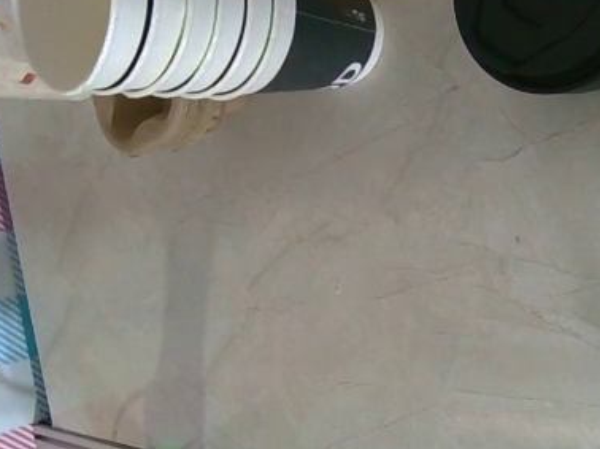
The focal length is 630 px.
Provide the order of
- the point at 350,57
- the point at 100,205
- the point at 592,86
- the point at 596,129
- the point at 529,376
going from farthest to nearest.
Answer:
1. the point at 100,205
2. the point at 350,57
3. the point at 529,376
4. the point at 596,129
5. the point at 592,86

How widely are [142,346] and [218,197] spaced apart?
204 mm

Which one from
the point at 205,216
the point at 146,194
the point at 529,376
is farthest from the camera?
the point at 146,194

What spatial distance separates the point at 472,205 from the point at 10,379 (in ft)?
2.307

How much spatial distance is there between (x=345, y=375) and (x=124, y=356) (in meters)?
0.302

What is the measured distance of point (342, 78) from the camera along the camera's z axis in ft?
1.283

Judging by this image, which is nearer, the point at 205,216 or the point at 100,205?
the point at 205,216

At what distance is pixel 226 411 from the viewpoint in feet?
1.803

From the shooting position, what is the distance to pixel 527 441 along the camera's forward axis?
1.170ft

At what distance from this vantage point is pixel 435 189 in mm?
385

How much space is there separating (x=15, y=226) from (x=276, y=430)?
1.554 feet

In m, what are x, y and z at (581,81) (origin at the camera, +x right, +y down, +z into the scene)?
(0.117, -0.059, 0.260)

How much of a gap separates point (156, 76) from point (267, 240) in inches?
8.60

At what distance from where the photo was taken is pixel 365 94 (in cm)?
41.4

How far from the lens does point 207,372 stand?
56.1 centimetres

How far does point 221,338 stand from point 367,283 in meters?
0.174

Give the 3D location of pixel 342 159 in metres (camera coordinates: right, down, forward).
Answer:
(0.029, -0.044, 0.433)

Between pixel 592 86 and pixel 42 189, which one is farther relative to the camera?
pixel 42 189

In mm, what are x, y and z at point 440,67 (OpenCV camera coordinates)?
(83, -92, 376)

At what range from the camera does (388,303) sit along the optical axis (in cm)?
41.7

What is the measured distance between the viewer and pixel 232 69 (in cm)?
31.3

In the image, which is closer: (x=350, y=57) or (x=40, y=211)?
(x=350, y=57)

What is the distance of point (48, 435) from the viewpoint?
2.655ft
